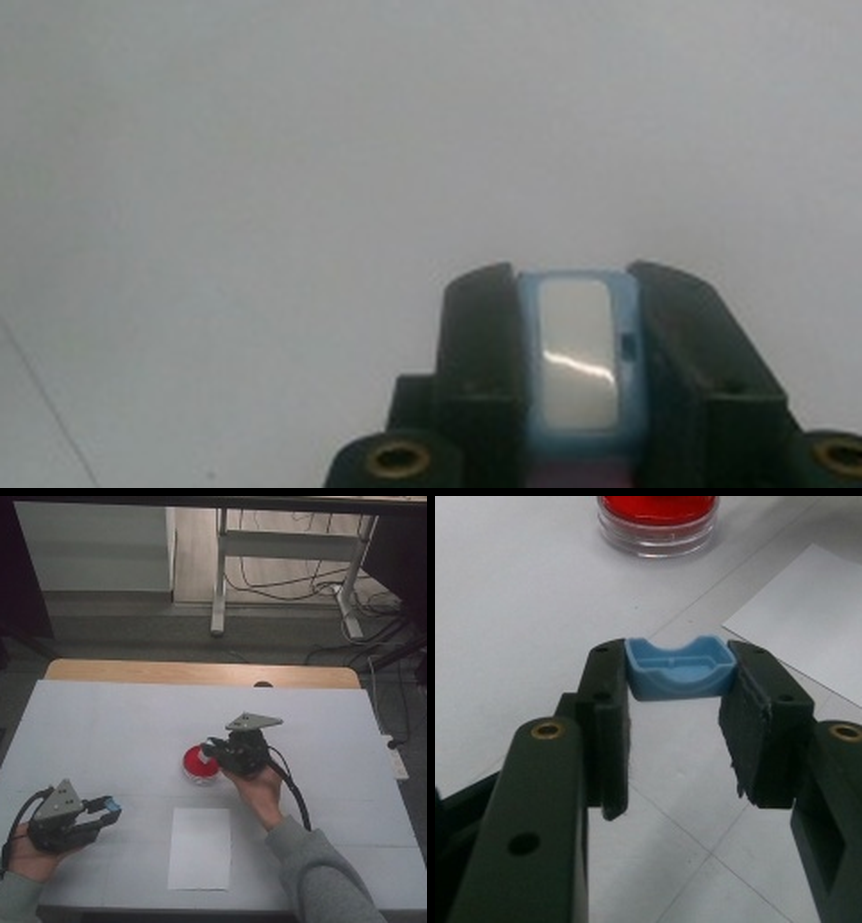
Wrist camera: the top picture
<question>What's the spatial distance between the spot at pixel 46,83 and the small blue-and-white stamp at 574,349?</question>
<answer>297 millimetres</answer>
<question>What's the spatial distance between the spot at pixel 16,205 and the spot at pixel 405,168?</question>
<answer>131 millimetres</answer>
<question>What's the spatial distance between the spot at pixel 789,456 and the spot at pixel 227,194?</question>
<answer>217 millimetres</answer>
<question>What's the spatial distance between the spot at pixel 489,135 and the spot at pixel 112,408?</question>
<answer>134 millimetres</answer>
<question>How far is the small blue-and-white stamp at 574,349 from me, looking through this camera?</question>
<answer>92 millimetres</answer>
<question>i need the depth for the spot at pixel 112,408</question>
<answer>209 millimetres</answer>
